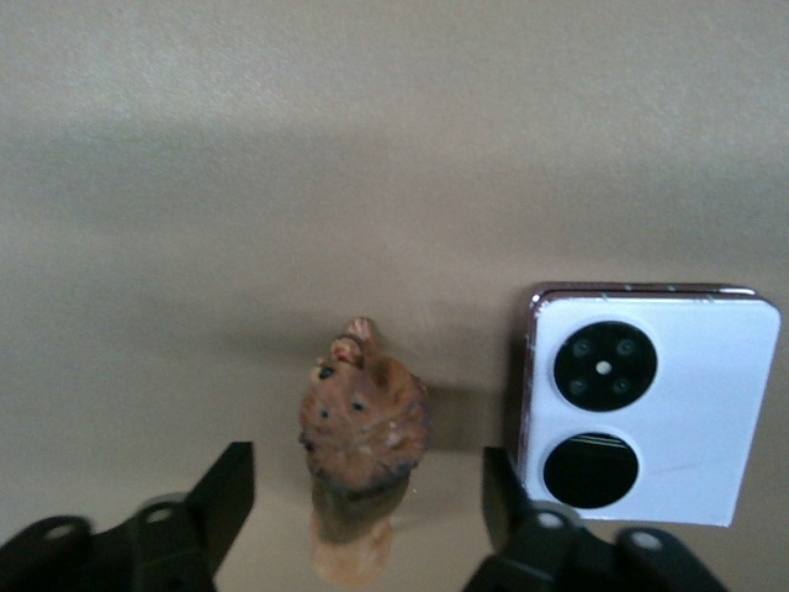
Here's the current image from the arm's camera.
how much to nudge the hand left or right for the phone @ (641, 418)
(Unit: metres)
Right by 0.088 metres.
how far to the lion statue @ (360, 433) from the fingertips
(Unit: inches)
~2.6 inches.
